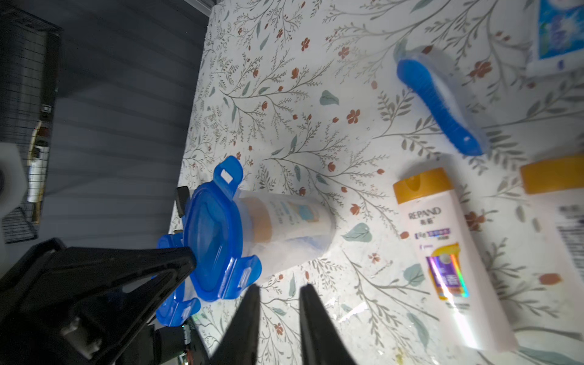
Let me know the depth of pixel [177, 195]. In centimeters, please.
45.1 cm.
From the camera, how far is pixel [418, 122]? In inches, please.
7.8 in.
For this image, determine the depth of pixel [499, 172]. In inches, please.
6.2 in.
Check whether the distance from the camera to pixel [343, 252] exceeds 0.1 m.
Yep.
